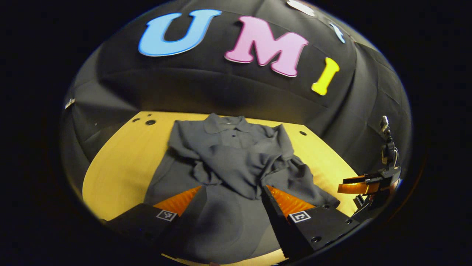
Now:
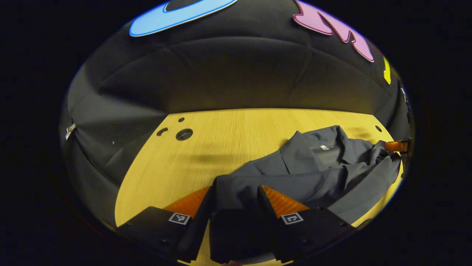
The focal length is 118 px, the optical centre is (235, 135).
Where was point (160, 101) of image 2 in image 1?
[138, 101]
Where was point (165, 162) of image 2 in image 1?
[136, 133]
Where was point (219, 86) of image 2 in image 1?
[174, 96]
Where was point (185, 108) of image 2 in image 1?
[154, 107]
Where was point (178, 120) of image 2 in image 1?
[146, 114]
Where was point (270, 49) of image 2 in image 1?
[202, 78]
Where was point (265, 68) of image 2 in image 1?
[198, 88]
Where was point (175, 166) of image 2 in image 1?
[142, 134]
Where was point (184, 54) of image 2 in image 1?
[161, 76]
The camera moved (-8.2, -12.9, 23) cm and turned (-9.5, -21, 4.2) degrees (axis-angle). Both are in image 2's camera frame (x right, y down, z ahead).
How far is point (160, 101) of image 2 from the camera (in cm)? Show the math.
Same point in image 1: (138, 101)
Lens distortion: too large to triangulate
Estimated depth ~ 33.3 cm
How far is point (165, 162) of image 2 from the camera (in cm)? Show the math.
Same point in image 1: (136, 133)
Lens distortion: too large to triangulate
Estimated depth ~ 24.3 cm
